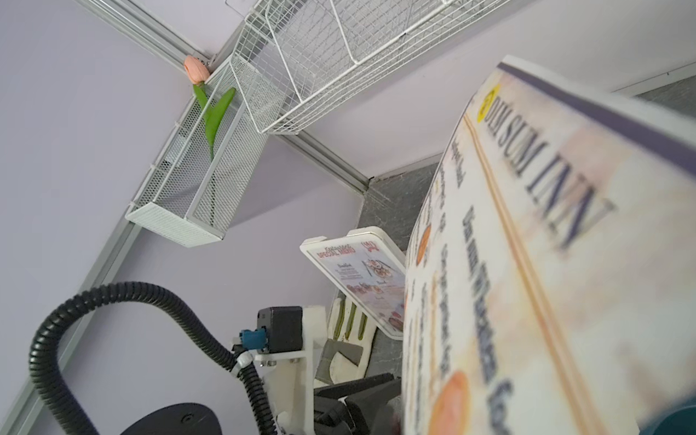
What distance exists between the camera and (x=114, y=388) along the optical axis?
58.9cm

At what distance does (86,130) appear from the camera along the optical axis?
0.630 m

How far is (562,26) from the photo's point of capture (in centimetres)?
43.1

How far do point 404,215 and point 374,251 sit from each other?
0.316 metres

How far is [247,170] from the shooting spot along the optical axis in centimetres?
61.3

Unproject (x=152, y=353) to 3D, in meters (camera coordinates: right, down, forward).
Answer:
(-0.301, 0.199, 0.624)

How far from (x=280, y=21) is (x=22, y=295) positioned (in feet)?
1.637

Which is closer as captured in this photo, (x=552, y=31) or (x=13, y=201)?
(x=552, y=31)

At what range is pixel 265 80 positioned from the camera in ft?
2.092

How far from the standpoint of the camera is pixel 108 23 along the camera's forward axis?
67.6 centimetres

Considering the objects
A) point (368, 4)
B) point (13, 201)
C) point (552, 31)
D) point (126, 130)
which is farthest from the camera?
point (126, 130)

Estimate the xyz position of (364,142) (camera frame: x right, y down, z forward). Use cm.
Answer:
(4.1, -14.9, 78.4)

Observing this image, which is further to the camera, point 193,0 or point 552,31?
point 193,0

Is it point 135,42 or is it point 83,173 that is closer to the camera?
point 83,173

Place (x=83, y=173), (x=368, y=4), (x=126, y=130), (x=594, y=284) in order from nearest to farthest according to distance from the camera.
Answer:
(x=594, y=284) → (x=368, y=4) → (x=83, y=173) → (x=126, y=130)

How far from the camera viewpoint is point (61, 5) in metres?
0.644

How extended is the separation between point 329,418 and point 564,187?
0.252 m

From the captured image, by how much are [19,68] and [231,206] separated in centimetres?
34.9

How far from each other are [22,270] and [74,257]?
5.5 cm

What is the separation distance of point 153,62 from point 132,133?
0.134 meters

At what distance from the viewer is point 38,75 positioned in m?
0.611

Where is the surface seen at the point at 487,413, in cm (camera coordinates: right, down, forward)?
(2.2, 2.9, 5.5)

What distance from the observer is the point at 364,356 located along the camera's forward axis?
62.4 centimetres
